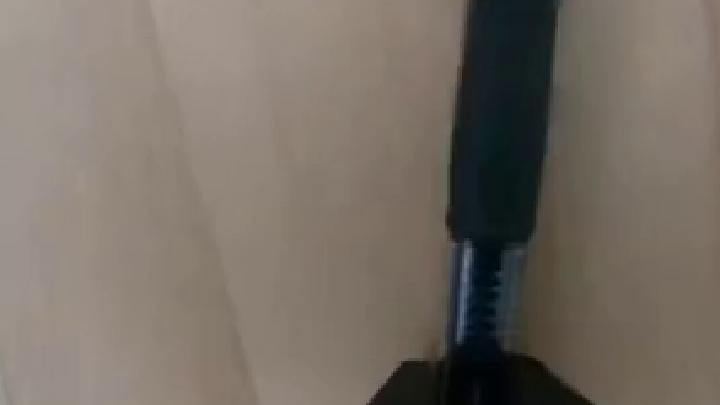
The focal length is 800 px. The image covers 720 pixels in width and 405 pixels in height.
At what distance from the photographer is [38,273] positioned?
99 millimetres

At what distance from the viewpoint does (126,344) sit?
0.100 m

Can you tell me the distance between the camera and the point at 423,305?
89 millimetres

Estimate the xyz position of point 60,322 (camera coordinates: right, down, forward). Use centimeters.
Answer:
(-3.8, 1.5, 10.1)

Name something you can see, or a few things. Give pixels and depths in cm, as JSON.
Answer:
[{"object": "black pen", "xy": [495, 104], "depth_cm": 8.0}]

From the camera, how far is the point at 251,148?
0.088m

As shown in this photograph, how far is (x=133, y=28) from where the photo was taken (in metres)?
0.087

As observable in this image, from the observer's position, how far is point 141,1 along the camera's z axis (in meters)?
0.086

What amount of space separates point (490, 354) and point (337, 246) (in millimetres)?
21

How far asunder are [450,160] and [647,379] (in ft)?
0.107

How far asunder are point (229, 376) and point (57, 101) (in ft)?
0.125

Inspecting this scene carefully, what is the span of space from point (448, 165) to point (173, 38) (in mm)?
32

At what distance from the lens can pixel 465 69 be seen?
80mm

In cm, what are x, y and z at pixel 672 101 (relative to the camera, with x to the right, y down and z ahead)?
(3.0, -1.0, 7.6)

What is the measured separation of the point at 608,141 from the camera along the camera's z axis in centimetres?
7.9
